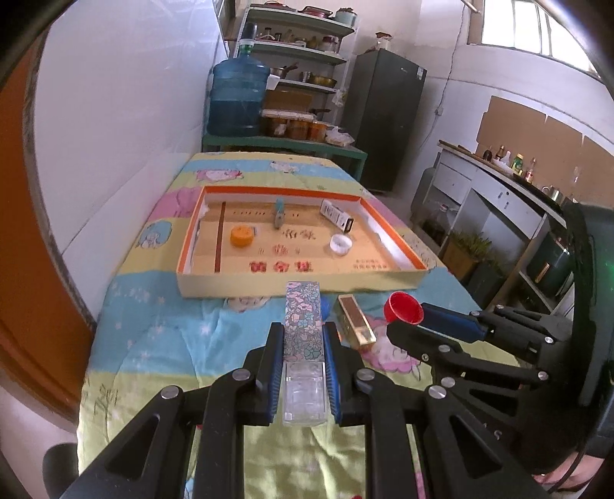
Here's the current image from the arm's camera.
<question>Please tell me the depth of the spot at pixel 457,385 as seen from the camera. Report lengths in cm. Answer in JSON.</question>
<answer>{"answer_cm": 7.8}</answer>
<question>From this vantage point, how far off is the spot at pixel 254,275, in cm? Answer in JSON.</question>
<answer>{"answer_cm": 21.7}</answer>
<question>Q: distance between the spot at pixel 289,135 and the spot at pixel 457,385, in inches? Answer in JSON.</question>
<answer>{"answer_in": 46.7}</answer>
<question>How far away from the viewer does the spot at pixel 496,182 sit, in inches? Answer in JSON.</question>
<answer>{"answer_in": 34.4}</answer>
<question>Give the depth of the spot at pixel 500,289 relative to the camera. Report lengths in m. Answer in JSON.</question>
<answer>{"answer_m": 0.942}</answer>
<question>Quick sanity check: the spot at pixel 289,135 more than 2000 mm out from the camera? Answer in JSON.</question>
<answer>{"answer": false}</answer>
